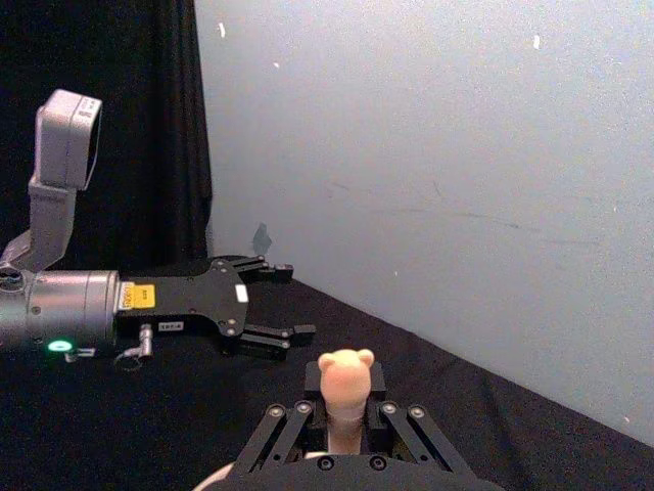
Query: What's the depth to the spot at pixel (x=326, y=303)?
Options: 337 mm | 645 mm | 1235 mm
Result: 645 mm
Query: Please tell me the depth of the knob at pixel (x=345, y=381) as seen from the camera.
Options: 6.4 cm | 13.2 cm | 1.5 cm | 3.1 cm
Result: 13.2 cm
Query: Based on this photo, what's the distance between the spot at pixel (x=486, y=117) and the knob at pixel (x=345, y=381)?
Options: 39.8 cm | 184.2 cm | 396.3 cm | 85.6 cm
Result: 39.8 cm
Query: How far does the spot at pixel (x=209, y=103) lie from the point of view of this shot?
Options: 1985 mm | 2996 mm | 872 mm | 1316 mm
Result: 872 mm
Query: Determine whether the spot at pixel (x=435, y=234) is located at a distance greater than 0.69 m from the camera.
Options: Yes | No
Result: No
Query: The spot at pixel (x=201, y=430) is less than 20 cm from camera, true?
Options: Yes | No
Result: No
